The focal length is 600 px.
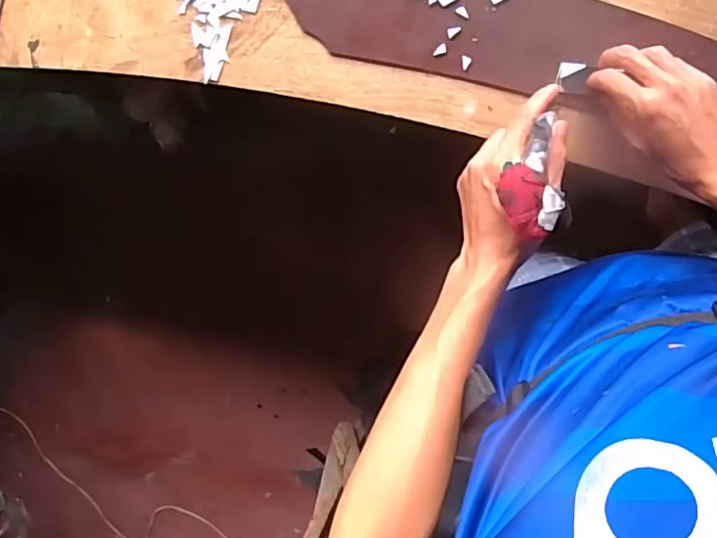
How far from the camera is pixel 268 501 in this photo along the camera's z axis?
5.664 feet

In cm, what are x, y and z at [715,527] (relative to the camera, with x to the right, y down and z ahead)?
(15.0, 11.1, 20.8)

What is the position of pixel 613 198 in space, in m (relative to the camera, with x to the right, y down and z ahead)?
(0.504, -0.152, 1.131)

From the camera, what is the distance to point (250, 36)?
547 millimetres

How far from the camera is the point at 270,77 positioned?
55.4 cm

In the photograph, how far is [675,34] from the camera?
429 mm

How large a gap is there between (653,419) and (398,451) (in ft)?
0.561

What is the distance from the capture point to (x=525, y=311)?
1.644 ft

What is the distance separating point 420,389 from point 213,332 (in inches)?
49.95

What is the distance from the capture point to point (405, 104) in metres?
0.527

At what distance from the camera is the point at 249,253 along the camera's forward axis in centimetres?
151.2

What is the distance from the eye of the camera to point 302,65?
54.1cm

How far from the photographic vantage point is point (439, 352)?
0.409 m

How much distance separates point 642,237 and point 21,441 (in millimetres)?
2113

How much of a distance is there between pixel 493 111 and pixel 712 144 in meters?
0.194

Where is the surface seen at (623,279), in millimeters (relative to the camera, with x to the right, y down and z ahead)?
(208, 5, 444)
